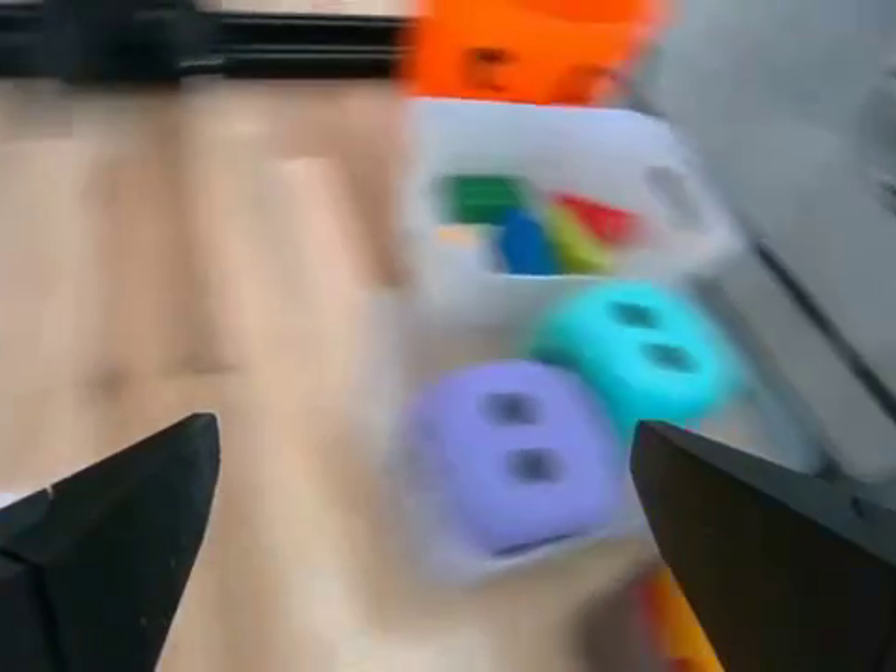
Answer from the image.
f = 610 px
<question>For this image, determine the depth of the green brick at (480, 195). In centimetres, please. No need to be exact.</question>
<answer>44 centimetres</answer>
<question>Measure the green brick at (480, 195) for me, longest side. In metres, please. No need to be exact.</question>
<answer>0.06 metres</answer>
